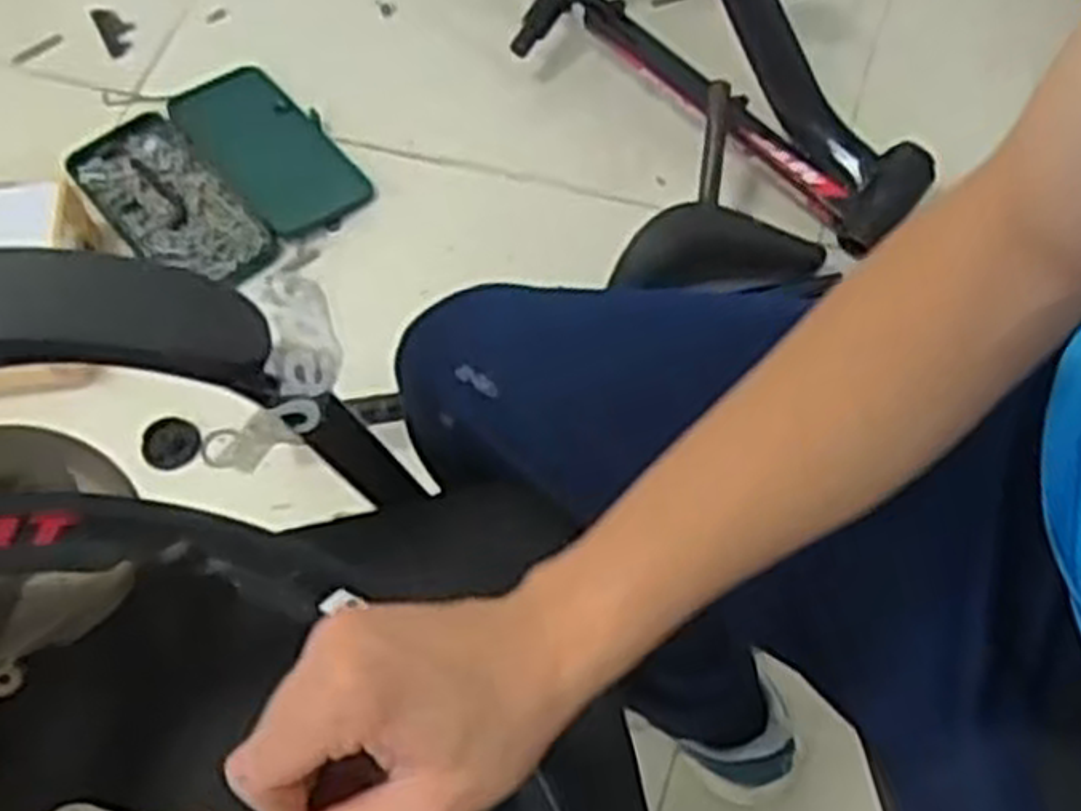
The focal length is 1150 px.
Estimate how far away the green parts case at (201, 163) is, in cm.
124.3
